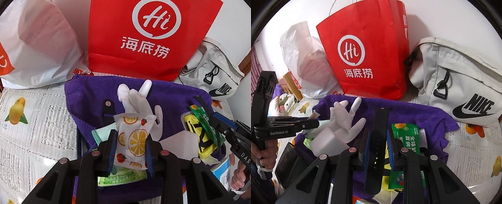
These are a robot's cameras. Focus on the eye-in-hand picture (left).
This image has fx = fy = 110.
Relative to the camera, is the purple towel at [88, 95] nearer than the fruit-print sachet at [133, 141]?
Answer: no
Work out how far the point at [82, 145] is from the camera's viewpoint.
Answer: 13.8cm
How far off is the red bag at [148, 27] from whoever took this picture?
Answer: 15.1cm
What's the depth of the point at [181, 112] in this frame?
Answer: 23.8cm
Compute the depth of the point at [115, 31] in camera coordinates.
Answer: 16.2cm
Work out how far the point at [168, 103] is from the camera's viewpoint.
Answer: 24.1cm
